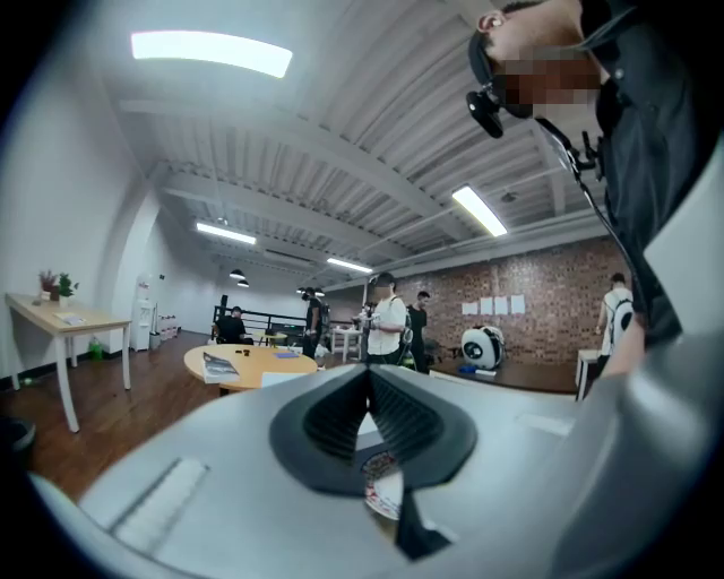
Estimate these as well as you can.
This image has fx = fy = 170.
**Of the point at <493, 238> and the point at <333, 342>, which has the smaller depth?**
point at <493, 238>

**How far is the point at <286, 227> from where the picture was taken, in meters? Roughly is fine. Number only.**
3.5

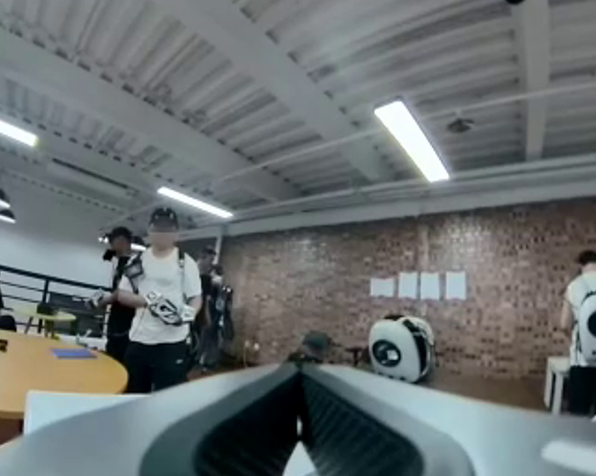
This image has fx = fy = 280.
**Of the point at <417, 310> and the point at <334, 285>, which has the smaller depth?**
point at <417, 310>

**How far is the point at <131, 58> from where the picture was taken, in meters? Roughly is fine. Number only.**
1.9

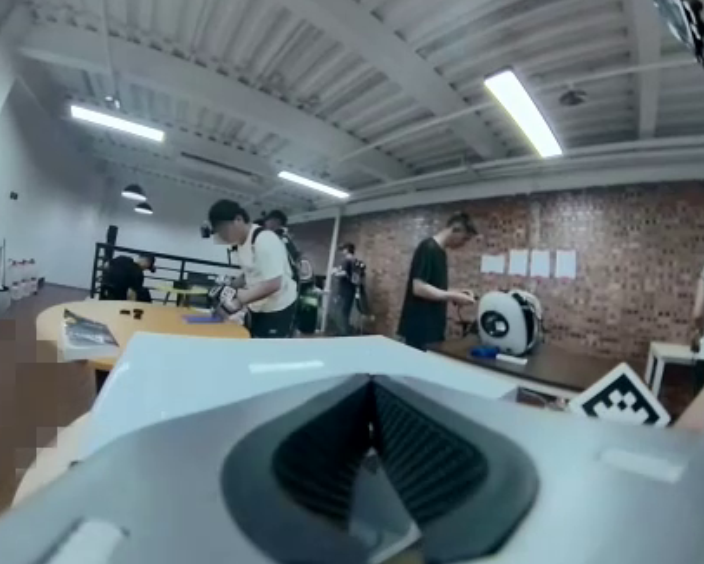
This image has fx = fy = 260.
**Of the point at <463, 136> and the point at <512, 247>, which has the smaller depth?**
point at <463, 136>

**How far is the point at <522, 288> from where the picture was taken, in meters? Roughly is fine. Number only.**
2.6

